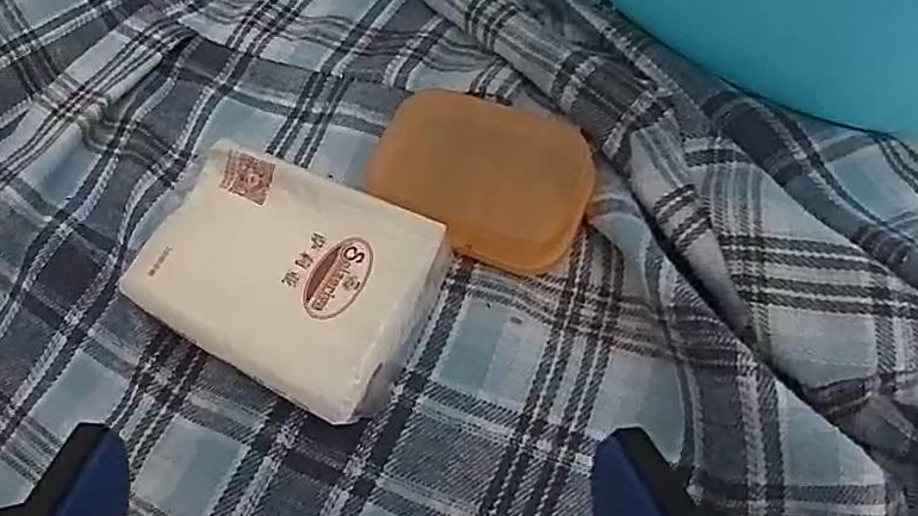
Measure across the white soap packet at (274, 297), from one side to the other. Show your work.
True span ≈ 5.6 cm
Opposite edges: (237, 367), (336, 183)
Apparent span = √((336 − 237)² + (367 − 183)²) = 209 px
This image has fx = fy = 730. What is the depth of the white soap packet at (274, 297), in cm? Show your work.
Distance from the camera = focal length × true span / apparent span = 730 × 5.6 / 209 = 19.6 cm
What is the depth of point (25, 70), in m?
0.27
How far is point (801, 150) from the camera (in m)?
0.19
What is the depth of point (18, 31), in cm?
26.8
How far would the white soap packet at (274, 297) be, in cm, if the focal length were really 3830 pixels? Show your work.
Distance from the camera = focal length × true span / apparent span = 3830 × 5.6 / 209 = 102.6 cm
